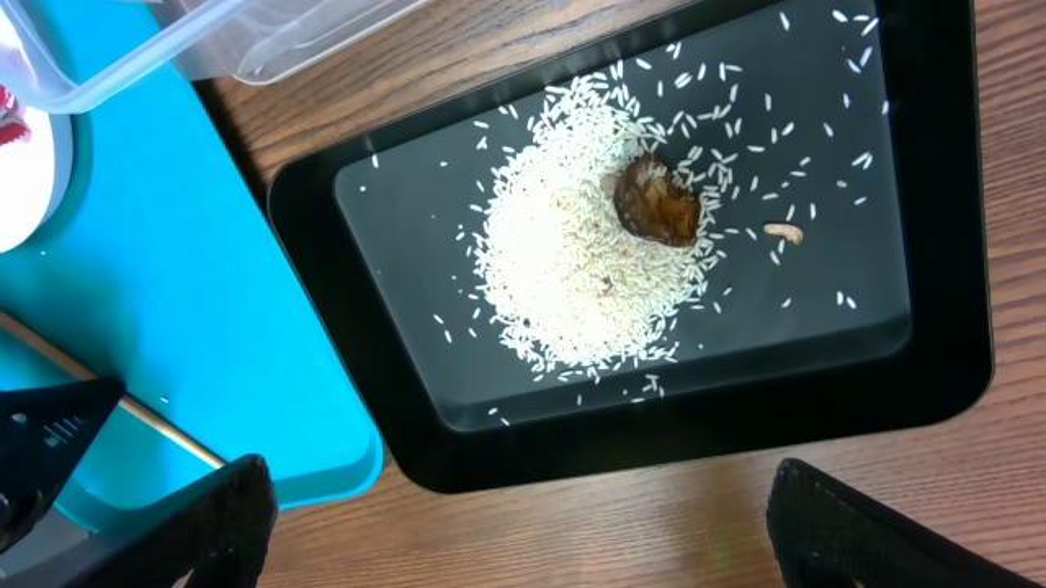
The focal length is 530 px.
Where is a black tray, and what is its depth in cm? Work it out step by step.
Position in the image: (947, 342)
Edge pixels: (305, 288), (981, 188)
Size in the image = sqrt((981 - 305)**2 + (288 - 188)**2) = 683 px
Physical size ~ 27.8 cm
Depth = focal length * physical size / size in the image = 530 * 27.8 / 683 = 21.6 cm
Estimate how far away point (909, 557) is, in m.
0.06
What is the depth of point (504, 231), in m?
0.26
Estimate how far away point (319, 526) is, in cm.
38.2
